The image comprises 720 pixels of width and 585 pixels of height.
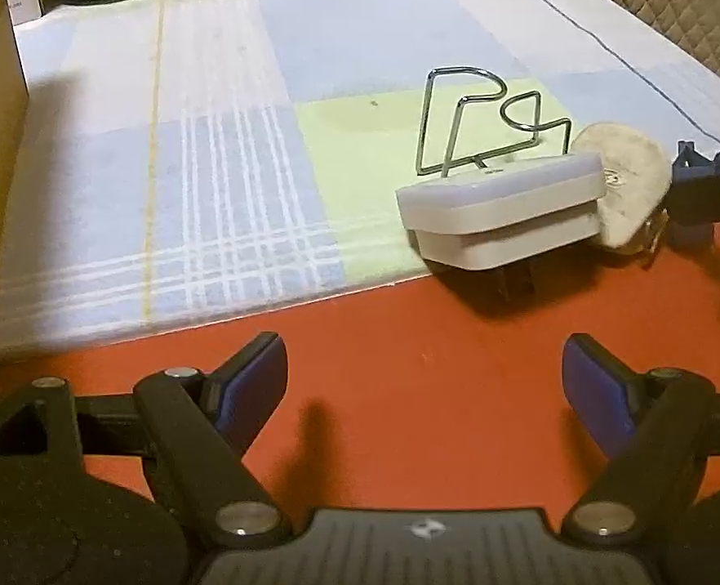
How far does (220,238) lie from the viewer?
247 millimetres

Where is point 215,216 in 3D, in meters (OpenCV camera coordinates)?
(-0.062, -0.031, 0.256)

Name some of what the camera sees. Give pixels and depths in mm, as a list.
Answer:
- red board (444, 314): 223 mm

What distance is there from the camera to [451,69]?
34.4 centimetres

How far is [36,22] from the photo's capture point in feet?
1.324

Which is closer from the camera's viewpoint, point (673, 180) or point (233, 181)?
point (673, 180)

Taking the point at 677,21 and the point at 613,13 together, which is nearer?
the point at 613,13

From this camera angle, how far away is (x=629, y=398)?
10.3cm

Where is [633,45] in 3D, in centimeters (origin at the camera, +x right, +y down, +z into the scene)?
(19.6, -17.4, 38.0)

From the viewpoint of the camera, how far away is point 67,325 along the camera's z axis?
0.214 m

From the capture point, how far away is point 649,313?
0.219m

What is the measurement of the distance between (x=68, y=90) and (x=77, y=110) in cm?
3.1

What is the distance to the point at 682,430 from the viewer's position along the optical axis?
0.078 metres

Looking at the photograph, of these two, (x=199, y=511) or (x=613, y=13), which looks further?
(x=613, y=13)

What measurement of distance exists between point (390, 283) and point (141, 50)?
0.838ft

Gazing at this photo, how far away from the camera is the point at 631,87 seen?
33.7cm

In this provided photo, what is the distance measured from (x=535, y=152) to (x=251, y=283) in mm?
156

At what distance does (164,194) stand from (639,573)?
0.252m
